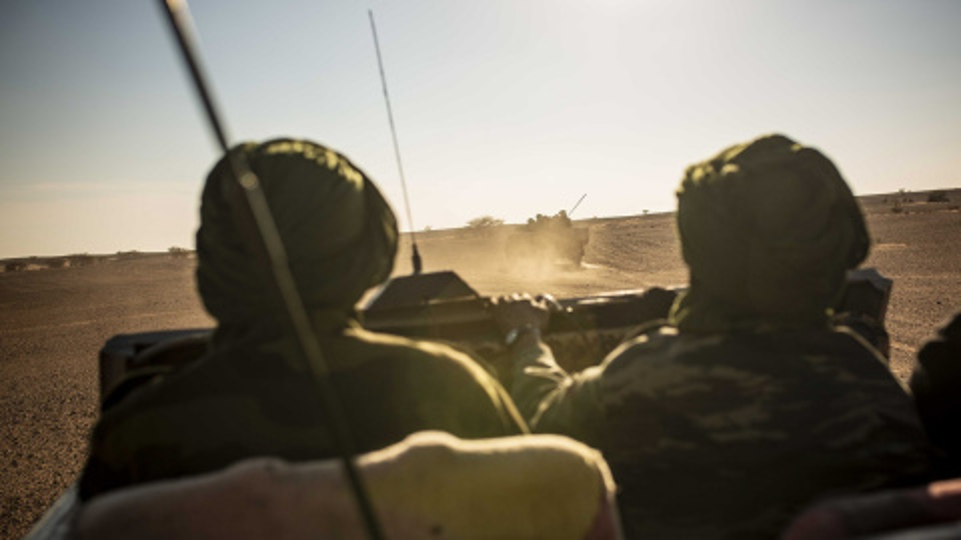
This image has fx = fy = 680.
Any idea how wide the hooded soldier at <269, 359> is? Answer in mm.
556 mm.

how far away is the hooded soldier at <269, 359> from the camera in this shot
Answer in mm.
891 mm.

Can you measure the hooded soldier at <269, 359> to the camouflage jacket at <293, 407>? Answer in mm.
82 mm.

